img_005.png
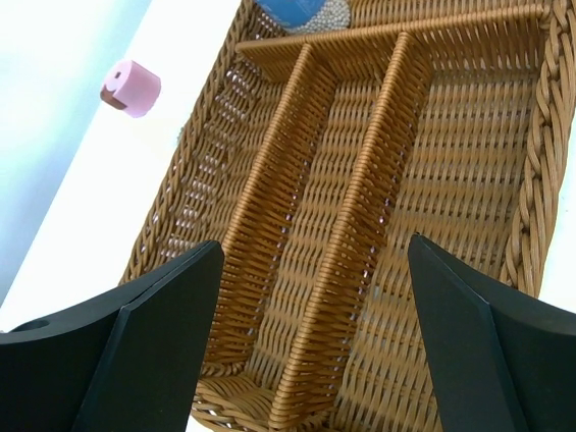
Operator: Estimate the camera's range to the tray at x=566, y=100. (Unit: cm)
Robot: The camera depth at the tray at x=566, y=100 is 18.9 cm.
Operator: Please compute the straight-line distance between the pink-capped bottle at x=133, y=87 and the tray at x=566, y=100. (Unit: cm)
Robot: Straight-line distance, the pink-capped bottle at x=133, y=87 to the tray at x=566, y=100: 34.1 cm.
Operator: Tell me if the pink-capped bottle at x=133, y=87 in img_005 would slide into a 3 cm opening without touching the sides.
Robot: No
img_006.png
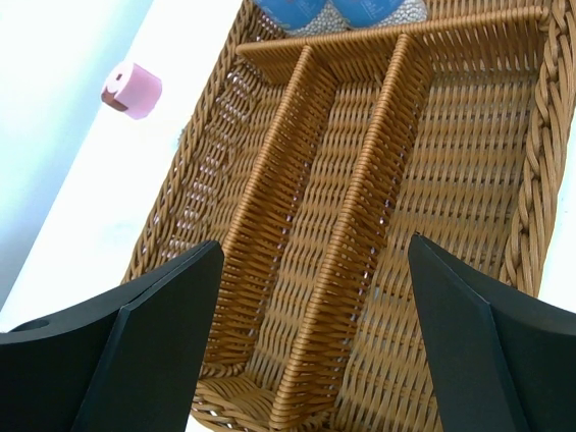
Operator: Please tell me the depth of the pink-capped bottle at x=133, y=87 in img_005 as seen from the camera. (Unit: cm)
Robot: The estimated depth of the pink-capped bottle at x=133, y=87 in img_005 from the camera is 36.1 cm.
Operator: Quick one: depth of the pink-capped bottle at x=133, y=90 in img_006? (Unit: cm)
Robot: Relative to the camera, the pink-capped bottle at x=133, y=90 in img_006 sits at a depth of 36.2 cm.
